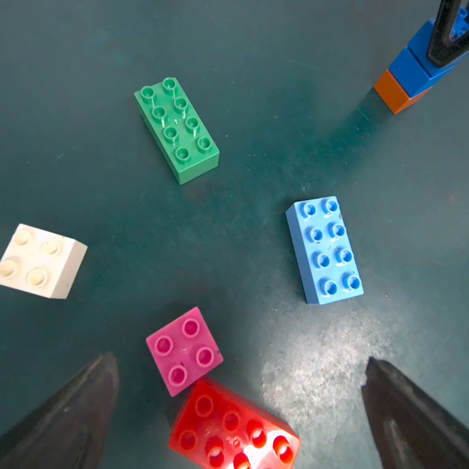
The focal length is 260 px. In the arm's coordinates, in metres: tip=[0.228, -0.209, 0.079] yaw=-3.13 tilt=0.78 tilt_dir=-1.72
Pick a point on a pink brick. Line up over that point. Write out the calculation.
Pink brick: at (183, 349)
Spot straight below the gripper: (225, 352)
Error right in the image: about -0.024 m
Error up in the image: about 0.004 m
Image right, in the arm's axes = (cos(yaw), sin(yaw)) = (cos(-3.13), sin(-3.13)) = (-1.000, -0.012)
Image up, in the arm's axes = (-sin(yaw), cos(yaw)) = (0.012, -1.000)
Move = error right * image right + error up * image up = -0.024 * (-1.000, -0.012) + 0.004 * (0.012, -1.000) = (0.024, -0.004) m
Target = tip + move = (0.228, -0.209) + (0.024, -0.004) = (0.252, -0.213) m
Length of the move = sqrt(0.024^2 + (-0.004)^2) = 0.024 m
Already lined up (within 0.02 m)? 0.024 >= 0.02, so no
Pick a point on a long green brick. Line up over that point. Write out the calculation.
Long green brick: at (183, 139)
Spot straight below the gripper: (225, 352)
Error right in the image: about -0.031 m
Error up in the image: about 0.124 m
Image right, in the arm's axes = (cos(yaw), sin(yaw)) = (cos(-3.13), sin(-3.13)) = (-1.000, -0.012)
Image up, in the arm's axes = (-sin(yaw), cos(yaw)) = (0.012, -1.000)
Move = error right * image right + error up * image up = -0.031 * (-1.000, -0.012) + 0.124 * (0.012, -1.000) = (0.032, -0.124) m
Target = tip + move = (0.228, -0.209) + (0.032, -0.124) = (0.260, -0.333) m
Length of the move = sqrt(0.032^2 + (-0.124)^2) = 0.128 m
Already lined up (within 0.02 m)? 0.128 >= 0.02, so no
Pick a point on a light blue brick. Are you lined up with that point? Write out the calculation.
Light blue brick: at (324, 253)
Spot straight below the gripper: (225, 352)
Error right in the image: about 0.059 m
Error up in the image: about 0.054 m
Image right, in the arm's axes = (cos(yaw), sin(yaw)) = (cos(-3.13), sin(-3.13)) = (-1.000, -0.012)
Image up, in the arm's axes = (-sin(yaw), cos(yaw)) = (0.012, -1.000)
Move = error right * image right + error up * image up = 0.059 * (-1.000, -0.012) + 0.054 * (0.012, -1.000) = (-0.058, -0.055) m
Target = tip + move = (0.228, -0.209) + (-0.058, -0.055) = (0.170, -0.264) m
Length of the move = sqrt((-0.058)^2 + (-0.055)^2) = 0.080 m
Lined up (within 0.02 m)? 0.080 >= 0.02, so no
